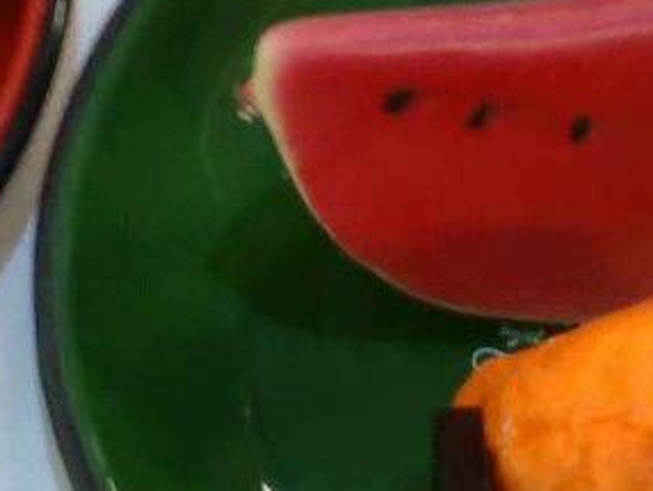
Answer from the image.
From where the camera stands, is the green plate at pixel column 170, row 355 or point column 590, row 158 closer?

point column 590, row 158

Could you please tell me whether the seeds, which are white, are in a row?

They are roughly in a row, but the seeds are black rather than white.

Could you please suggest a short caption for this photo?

Watermelon slice on a green plate

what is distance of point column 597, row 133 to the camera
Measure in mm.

209 mm

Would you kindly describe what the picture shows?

A red watermelon slice with dark seeds sits on a dark-rimmed green plate, with a bright orange object partly in view at the lower right.

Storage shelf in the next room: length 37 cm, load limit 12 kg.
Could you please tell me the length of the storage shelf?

The storage shelf is 37 cm long.

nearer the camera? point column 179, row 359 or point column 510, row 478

point column 510, row 478

